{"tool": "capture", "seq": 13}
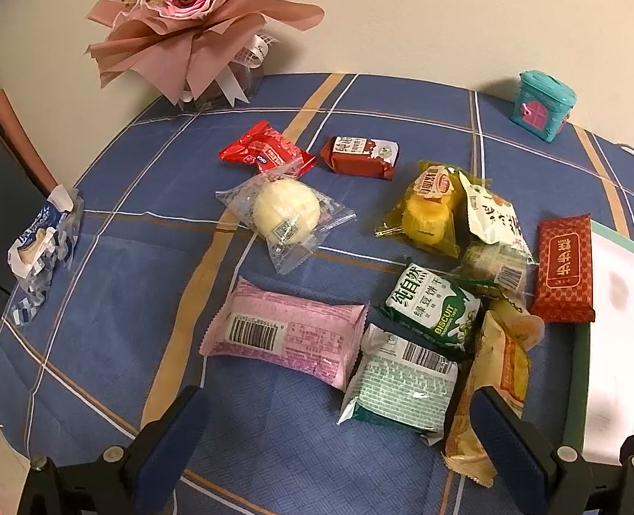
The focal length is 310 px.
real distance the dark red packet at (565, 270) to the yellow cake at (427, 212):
13.2 centimeters
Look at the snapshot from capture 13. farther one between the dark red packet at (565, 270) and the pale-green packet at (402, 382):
The dark red packet
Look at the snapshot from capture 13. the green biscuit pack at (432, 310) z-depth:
19.8 centimeters
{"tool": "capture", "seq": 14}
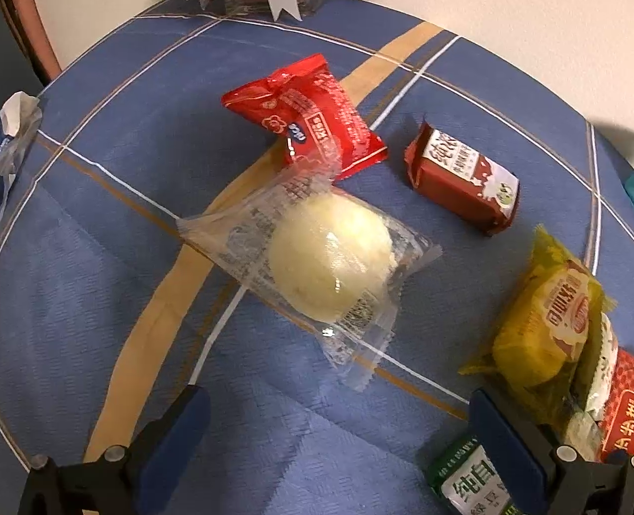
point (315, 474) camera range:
12.1 centimeters
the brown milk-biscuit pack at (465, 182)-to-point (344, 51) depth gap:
8.1 centimeters
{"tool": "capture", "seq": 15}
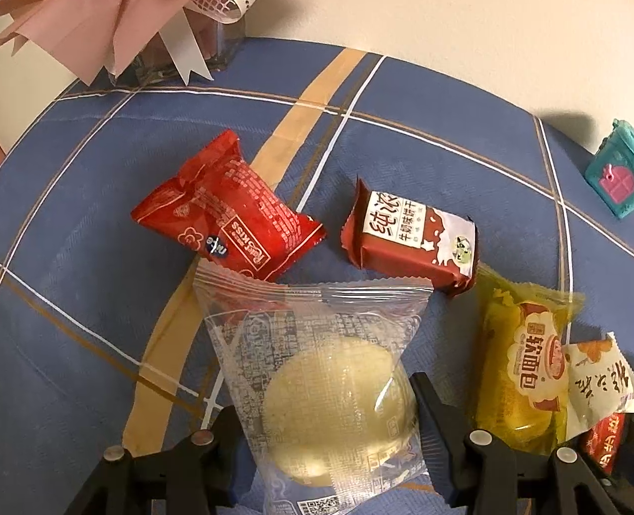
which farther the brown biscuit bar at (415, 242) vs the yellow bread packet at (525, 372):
The brown biscuit bar
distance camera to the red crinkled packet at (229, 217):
13.4 centimeters
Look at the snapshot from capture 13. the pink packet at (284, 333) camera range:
19.5 centimeters
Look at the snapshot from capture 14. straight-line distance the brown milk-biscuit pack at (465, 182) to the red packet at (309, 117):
9.3 centimeters
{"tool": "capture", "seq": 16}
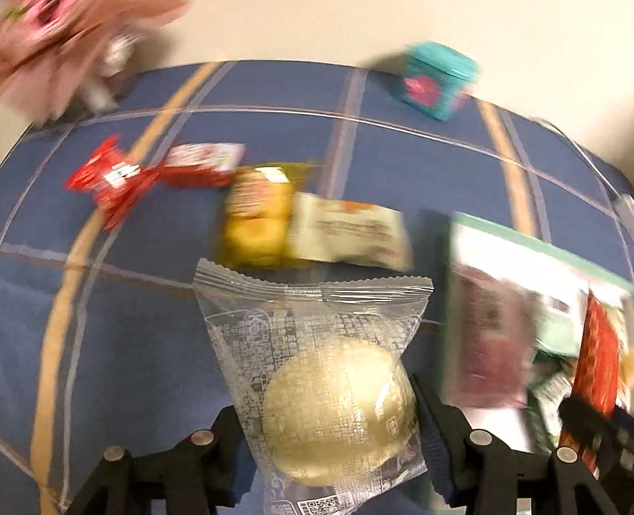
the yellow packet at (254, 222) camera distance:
20.9 centimeters
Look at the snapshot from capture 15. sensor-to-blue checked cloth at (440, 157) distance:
21.8 centimeters
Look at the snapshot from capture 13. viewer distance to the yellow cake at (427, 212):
23.1 centimeters
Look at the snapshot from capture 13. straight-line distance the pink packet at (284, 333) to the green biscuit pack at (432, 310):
10.1 centimeters
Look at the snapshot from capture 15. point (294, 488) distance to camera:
7.9 centimeters
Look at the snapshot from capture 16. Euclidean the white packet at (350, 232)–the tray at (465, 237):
11.6 centimeters
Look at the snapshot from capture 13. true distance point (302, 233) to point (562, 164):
36.0 centimeters
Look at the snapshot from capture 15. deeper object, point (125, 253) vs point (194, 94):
Point (194, 94)
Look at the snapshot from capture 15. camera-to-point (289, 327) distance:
10.0 centimeters
